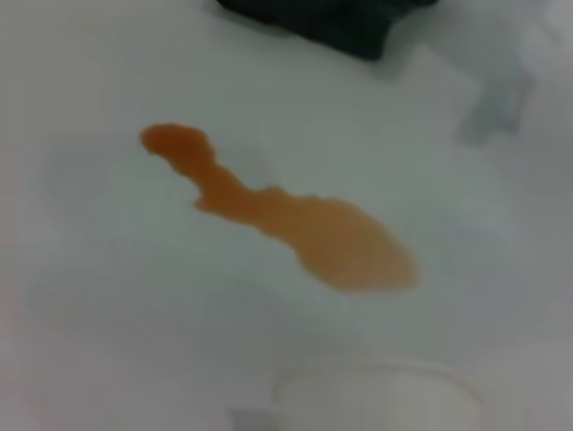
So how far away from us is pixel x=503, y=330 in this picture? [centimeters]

35.9 cm

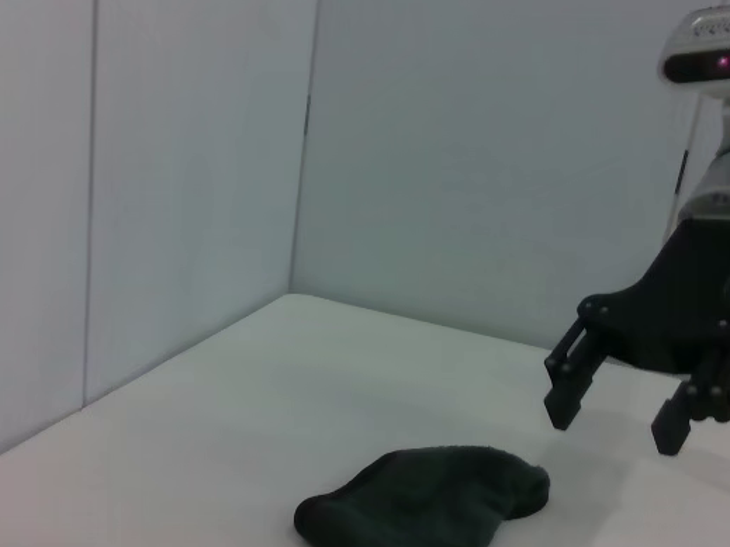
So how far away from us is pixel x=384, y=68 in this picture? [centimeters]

92.5 cm

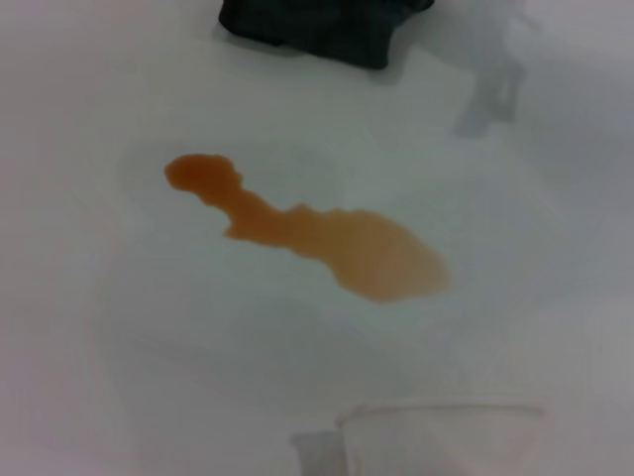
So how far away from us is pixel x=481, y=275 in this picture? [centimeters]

29.0 cm

